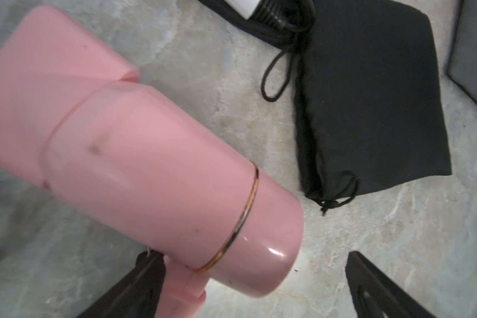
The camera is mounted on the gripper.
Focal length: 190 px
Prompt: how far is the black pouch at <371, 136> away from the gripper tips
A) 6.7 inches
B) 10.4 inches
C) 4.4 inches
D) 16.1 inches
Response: A) 6.7 inches

